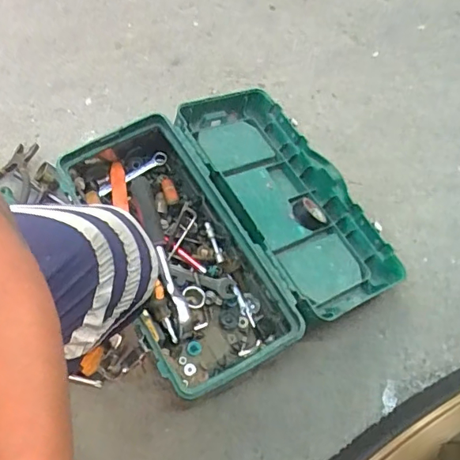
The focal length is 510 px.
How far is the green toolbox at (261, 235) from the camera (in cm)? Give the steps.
Opposite edges: (137, 119), (277, 354)
True size ≈ 37.6 cm
Apparent size = √((277 - 137)² + (354 - 119)²) = 274 px
Depth = focal length × true size / apparent size = 510 × 37.6 / 274 = 70.0 cm
